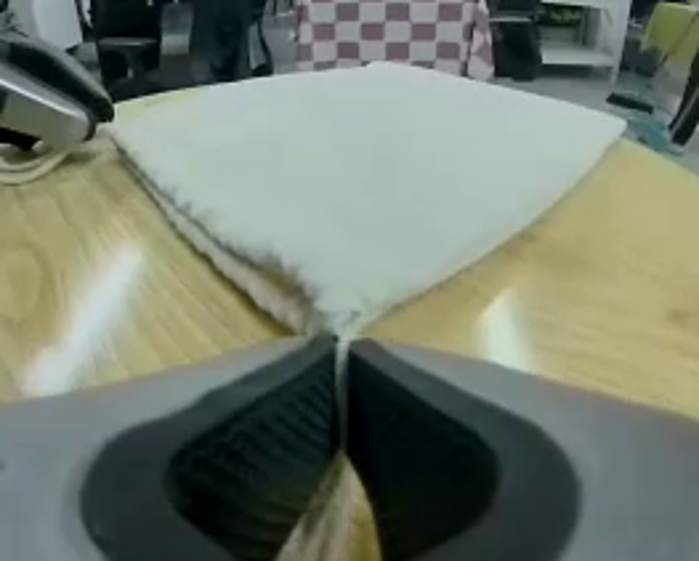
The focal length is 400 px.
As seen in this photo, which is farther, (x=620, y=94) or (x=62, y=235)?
(x=620, y=94)

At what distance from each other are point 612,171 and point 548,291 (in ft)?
0.387

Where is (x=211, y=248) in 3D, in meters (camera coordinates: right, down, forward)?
(-0.060, -0.012, 0.173)

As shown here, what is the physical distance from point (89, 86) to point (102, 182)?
89 millimetres

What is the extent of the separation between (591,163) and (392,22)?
1246mm

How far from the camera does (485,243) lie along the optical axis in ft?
0.537

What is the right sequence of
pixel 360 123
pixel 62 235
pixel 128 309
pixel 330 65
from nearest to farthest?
pixel 128 309 < pixel 62 235 < pixel 360 123 < pixel 330 65

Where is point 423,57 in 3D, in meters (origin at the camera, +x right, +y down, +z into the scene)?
(0.272, -0.764, 1.242)

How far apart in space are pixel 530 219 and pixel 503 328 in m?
0.054

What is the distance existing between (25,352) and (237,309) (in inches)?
3.57

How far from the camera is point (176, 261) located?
18.5 centimetres

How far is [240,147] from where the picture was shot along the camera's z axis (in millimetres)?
222

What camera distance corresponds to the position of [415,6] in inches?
43.89

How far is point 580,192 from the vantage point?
0.200 m

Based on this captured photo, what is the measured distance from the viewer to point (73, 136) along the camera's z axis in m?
0.222

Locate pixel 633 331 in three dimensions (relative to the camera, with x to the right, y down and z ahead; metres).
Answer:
(0.113, 0.027, 0.150)

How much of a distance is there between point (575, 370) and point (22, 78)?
34.2 cm

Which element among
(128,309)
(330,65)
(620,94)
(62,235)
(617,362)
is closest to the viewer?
(617,362)

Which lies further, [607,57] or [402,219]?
[607,57]

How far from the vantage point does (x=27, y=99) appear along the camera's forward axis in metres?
0.194

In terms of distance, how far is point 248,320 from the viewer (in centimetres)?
16.4

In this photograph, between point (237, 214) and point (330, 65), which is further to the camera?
point (330, 65)

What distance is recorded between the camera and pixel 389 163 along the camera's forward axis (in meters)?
0.201
